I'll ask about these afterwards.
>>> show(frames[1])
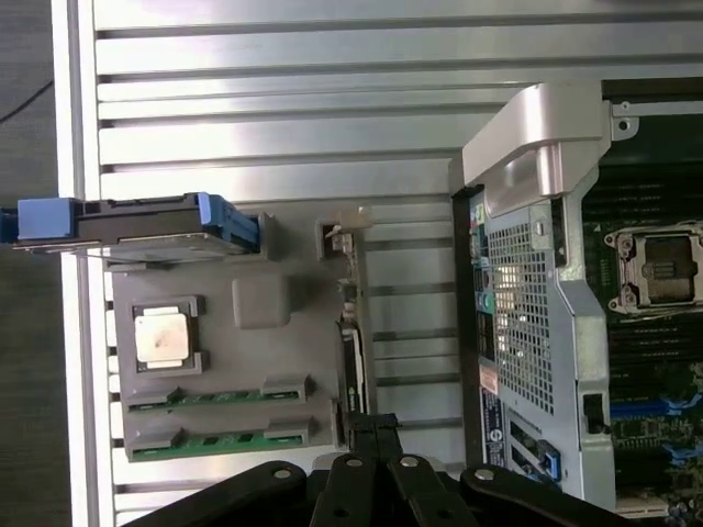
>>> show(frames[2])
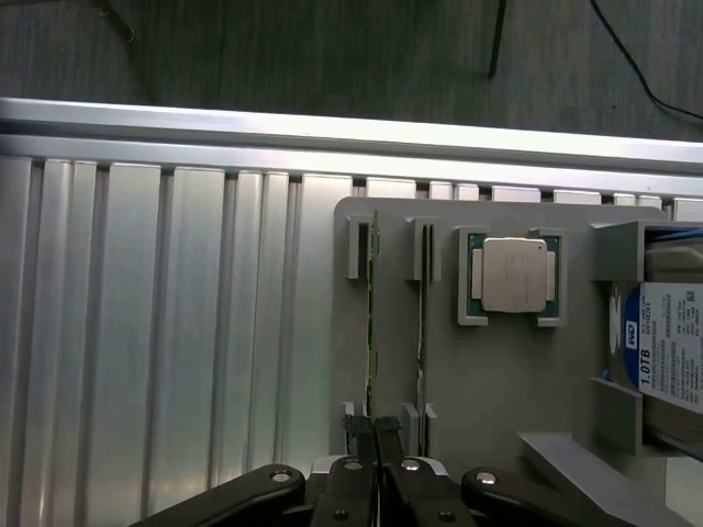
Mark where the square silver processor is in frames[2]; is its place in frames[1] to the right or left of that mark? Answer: left
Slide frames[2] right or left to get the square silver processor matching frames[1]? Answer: left
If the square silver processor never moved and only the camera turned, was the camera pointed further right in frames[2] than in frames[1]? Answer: no
